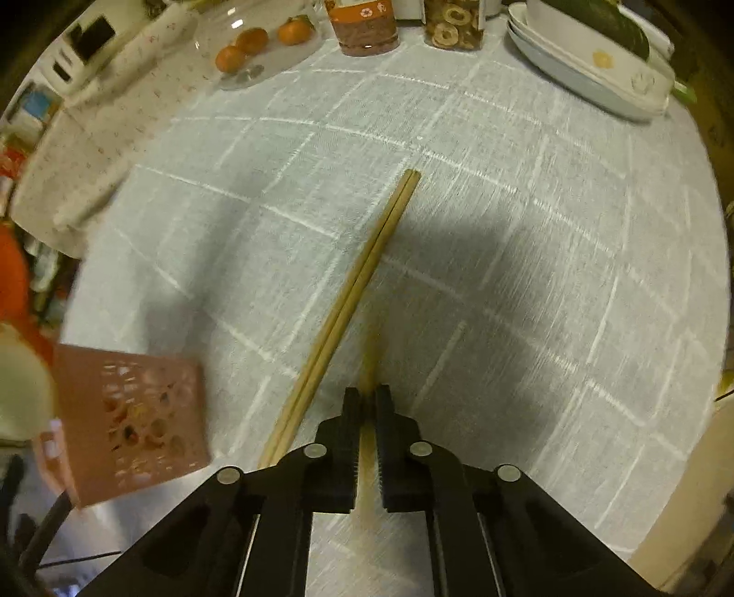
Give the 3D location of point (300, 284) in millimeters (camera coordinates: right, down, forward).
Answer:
(-36, -20, 143)

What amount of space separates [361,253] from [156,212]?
0.20m

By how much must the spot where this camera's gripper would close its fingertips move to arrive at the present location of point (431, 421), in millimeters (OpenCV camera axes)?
(27, 9, -8)

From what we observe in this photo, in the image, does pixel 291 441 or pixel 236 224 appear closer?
pixel 291 441

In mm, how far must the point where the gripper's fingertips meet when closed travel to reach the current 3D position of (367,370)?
15

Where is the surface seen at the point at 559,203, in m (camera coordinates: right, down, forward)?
(0.108, -0.067, 0.122)

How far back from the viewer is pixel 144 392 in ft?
0.33

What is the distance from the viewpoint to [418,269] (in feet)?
0.43

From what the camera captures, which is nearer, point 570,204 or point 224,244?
point 570,204

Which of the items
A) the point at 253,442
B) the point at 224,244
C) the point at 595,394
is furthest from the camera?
the point at 224,244

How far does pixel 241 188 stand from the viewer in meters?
0.16

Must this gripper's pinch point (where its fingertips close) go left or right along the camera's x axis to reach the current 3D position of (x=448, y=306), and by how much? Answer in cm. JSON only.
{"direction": "right", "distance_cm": 3.6}

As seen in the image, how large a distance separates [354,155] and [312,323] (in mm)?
103

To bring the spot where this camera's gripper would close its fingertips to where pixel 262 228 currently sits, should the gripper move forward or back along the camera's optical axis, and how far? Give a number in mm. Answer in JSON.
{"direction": "forward", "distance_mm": 23}

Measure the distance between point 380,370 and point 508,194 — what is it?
115 millimetres

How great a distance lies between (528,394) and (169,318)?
0.22m

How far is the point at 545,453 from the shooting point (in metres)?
0.11

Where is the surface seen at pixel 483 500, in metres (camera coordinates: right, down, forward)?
(0.032, 0.050, 0.064)

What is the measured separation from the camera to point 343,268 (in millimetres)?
139

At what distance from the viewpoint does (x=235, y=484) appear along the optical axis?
61mm

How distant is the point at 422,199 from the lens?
0.14 metres

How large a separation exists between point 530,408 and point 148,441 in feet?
0.60

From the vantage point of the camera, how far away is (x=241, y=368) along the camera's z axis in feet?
0.47

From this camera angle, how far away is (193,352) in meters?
0.15

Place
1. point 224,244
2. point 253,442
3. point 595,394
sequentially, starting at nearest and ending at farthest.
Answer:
point 595,394 < point 253,442 < point 224,244

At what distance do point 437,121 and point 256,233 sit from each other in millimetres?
134
